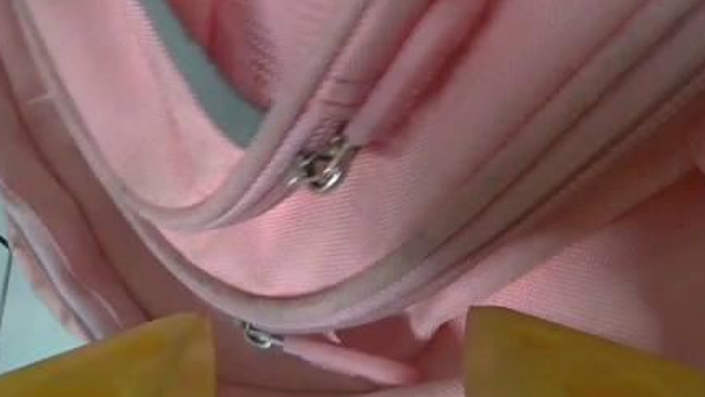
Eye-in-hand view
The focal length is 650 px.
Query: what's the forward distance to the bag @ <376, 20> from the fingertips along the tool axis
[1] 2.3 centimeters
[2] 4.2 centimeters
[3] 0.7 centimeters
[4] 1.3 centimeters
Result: 1
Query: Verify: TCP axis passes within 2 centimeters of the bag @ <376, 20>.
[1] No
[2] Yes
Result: 1
